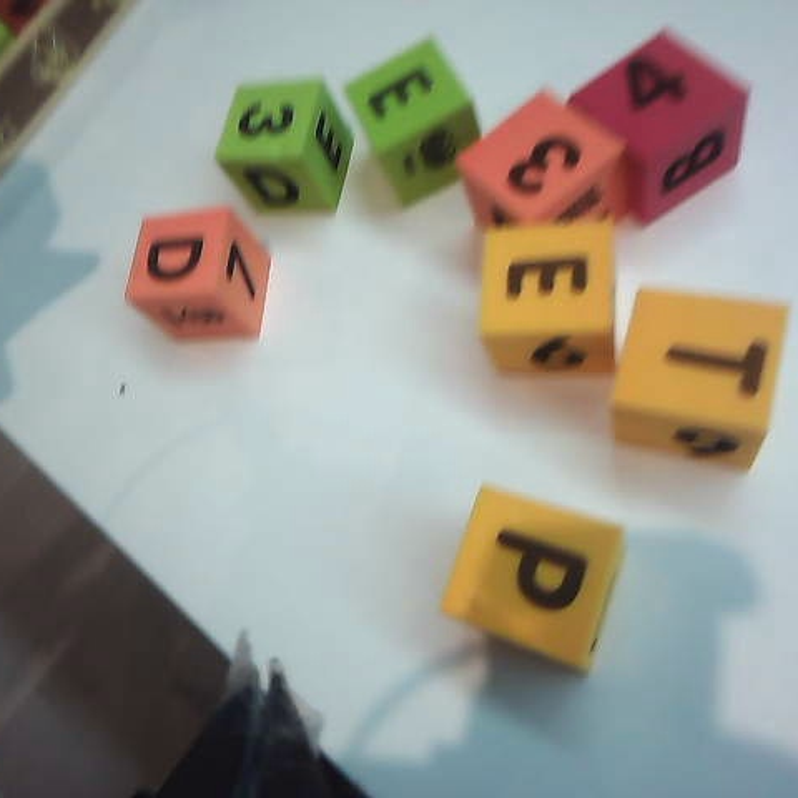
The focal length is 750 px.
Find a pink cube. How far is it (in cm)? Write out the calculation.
Position in the image: (675, 108)
Edges: (627, 56), (711, 182)
Size in pixels = √((711 − 627)² + (182 − 56)²) = 151 px
True size ≈ 6.8 cm
Depth = focal length × true size ÷ size in pixels = 750 × 6.8 ÷ 151 = 33.8 cm
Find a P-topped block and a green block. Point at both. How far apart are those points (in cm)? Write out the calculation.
P-topped block: at (534, 572), depth ≈ 26.3 cm
Green block: at (413, 107), depth ≈ 36.3 cm
Offset across the image ≈ 20.2 cm
Depth offset = 36.3 − 26.3 = 10.0 cm
Straight-line distance = √(offset across the image² + depth offset²) = √(20.2² + 10.0²) = 22.5 cm
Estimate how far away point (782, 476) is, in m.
0.294
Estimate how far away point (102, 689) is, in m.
1.201
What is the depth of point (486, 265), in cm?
31.6
